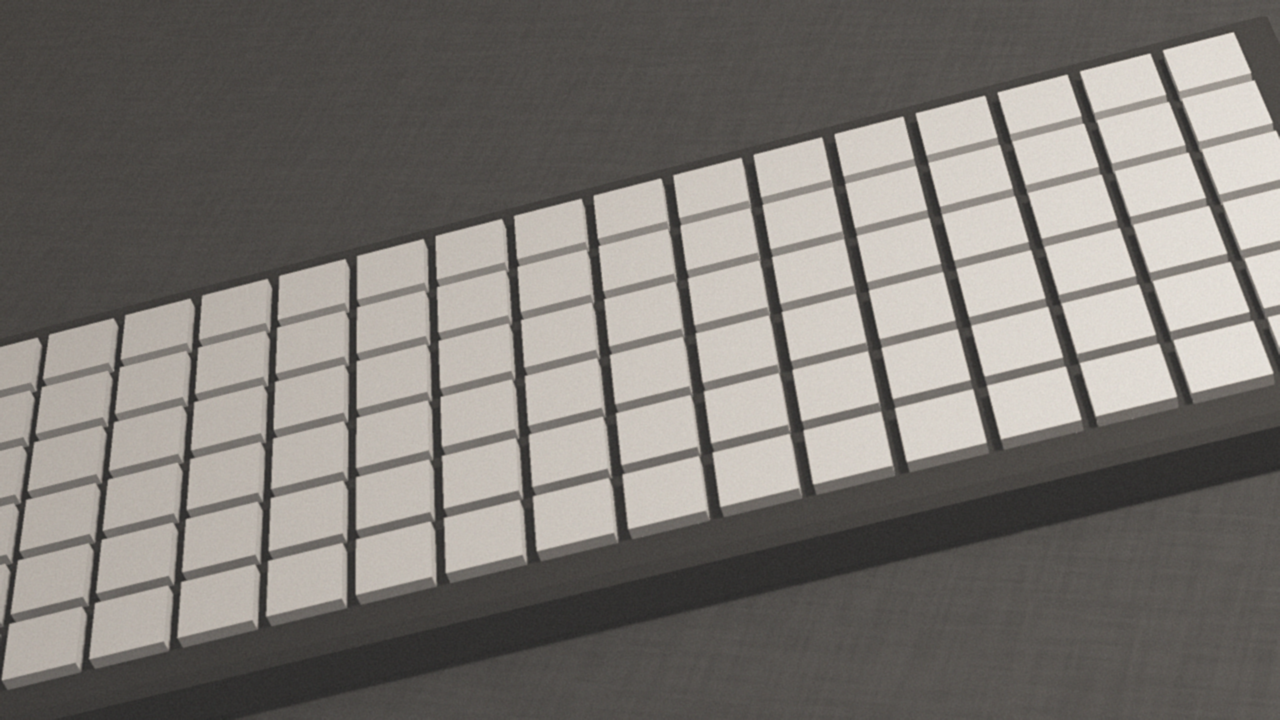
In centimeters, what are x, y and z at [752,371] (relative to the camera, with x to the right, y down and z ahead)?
(2.4, 0.2, 57.8)

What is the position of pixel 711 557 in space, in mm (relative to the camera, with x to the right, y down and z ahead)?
(14, 39, 546)

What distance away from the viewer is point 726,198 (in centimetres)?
62.3

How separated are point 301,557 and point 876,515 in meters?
0.120

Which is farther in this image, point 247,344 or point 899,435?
point 247,344

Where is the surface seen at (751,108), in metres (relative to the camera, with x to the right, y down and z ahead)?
(0.027, -0.061, 0.675)

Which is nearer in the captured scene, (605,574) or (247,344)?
(605,574)

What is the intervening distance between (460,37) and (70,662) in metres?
0.233

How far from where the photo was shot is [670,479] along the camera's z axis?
560 millimetres

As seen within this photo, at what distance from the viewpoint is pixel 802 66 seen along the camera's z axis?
0.683m

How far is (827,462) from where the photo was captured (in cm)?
55.2

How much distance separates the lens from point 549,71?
0.709 metres

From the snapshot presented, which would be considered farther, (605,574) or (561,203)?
(561,203)

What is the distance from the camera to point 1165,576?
1.737 ft

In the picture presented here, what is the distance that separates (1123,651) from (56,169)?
13.53 inches

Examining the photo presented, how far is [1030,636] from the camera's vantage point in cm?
52.7

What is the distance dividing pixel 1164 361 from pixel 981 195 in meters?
0.070

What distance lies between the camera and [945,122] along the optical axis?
623mm

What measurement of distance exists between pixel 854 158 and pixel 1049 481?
0.112m

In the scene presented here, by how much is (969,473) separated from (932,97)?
14.4 cm

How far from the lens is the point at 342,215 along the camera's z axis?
68.6 cm
